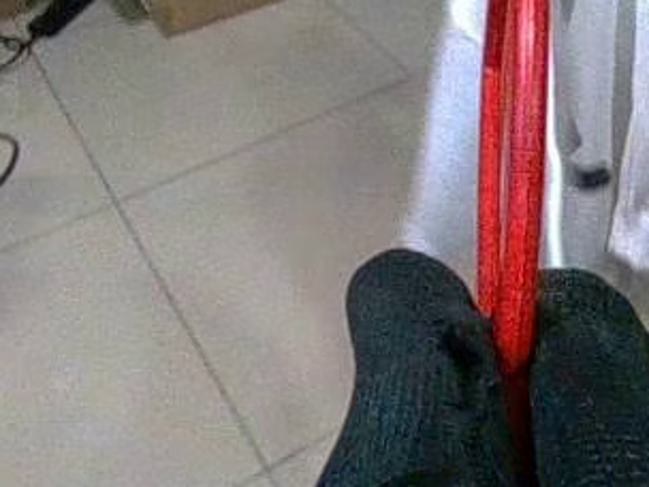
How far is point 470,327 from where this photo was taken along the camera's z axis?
3.15 inches

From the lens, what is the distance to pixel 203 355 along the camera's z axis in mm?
1084

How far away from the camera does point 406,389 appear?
71 millimetres

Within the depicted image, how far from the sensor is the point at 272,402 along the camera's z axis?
1021mm

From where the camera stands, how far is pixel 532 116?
0.080 meters

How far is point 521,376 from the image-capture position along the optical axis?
0.080 m

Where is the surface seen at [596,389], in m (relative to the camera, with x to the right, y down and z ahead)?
(0.023, 0.013, 0.071)

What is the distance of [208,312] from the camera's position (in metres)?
1.130

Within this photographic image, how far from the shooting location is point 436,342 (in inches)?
3.04

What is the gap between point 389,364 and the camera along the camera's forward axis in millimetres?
76
